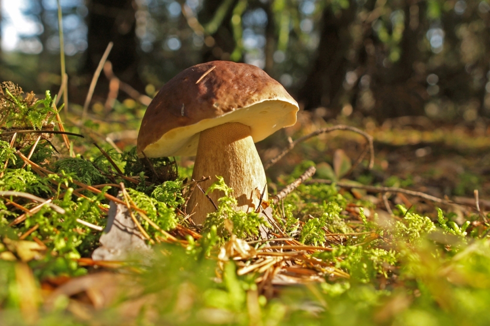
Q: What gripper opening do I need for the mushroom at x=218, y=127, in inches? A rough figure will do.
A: About 4 inches
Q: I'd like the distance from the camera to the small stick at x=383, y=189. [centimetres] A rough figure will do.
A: About 31 centimetres
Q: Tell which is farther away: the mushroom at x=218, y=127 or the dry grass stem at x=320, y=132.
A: The dry grass stem
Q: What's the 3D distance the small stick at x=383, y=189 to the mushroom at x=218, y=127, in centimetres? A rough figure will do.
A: About 15 centimetres
